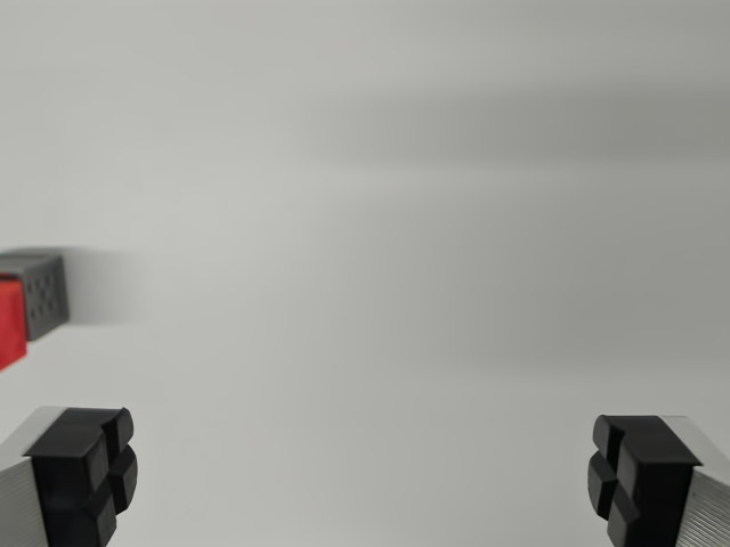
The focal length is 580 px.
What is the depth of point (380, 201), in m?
0.441
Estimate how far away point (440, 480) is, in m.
0.490
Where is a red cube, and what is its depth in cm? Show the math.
Location: (10, 324)
Endpoints: (13, 278), (13, 362)
Span in pixels = 362 − 278 = 84 px
True span ≈ 5.8 cm
Distance from the camera = focal length × true span / span in pixels = 580 × 5.8 / 84 = 40.0 cm
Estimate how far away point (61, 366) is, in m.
0.472
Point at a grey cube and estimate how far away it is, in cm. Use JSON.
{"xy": [40, 294], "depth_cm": 42.5}
